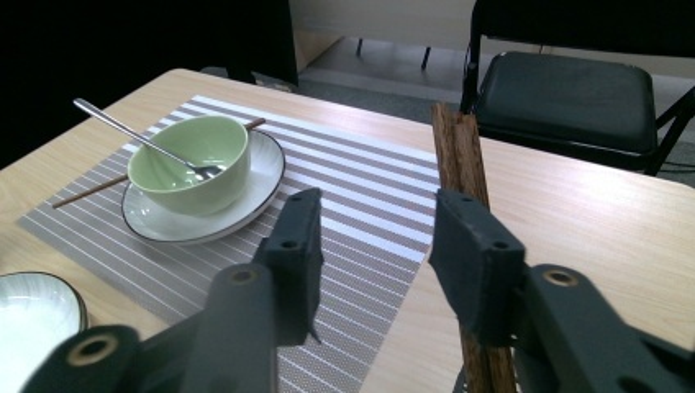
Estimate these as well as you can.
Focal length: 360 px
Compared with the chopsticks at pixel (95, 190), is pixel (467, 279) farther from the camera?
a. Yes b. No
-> b.
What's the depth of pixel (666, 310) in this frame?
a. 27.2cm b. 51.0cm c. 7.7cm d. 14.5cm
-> a.
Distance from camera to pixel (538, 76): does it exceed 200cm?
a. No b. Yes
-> a.
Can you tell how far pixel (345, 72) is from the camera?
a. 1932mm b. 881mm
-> a.
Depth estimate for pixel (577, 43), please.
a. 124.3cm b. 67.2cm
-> b.
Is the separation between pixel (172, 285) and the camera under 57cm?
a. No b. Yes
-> b.
